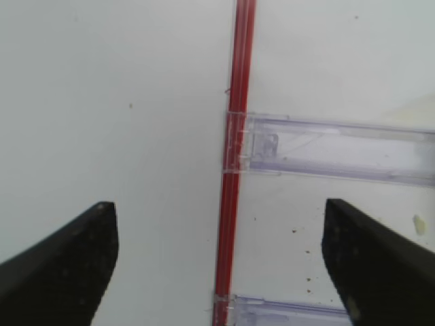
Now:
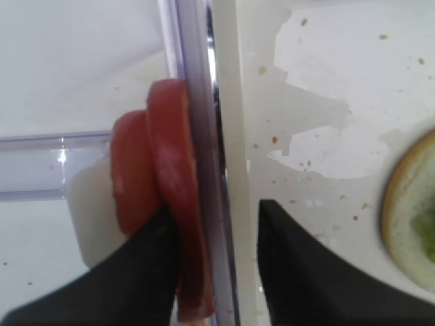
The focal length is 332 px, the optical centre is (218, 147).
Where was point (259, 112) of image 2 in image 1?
out of view
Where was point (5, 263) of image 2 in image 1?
[295, 230]
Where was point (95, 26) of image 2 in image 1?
out of view
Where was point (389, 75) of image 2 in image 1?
out of view
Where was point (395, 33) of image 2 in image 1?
out of view
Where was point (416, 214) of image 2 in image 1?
out of view
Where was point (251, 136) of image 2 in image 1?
out of view
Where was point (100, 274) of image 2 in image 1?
on the gripper
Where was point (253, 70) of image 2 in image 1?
out of view
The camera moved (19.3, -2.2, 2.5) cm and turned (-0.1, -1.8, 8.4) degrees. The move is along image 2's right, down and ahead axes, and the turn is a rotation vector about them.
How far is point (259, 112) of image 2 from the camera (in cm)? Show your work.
Same point in image 1: out of view, so can't triangulate
Depth ≈ 15.2 cm
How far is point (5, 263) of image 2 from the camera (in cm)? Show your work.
Same point in image 1: (295, 230)
Lens distortion: small
Without the rotation = (295, 230) rotated by (0.1, 1.8, -8.4) degrees = (317, 217)
Disparity in x = 317 − 5 = 312 px
Pixels from centre = 317 − 218 = 99 px
Depth = (focal length × move right − pixels from centre × move ahead) ÷ disparity = (332 × 19.3 − 99 × 2.5) ÷ 312 = (6407.6 − 247.5) ÷ 312 = 6160.1 ÷ 312 = 19.7 cm
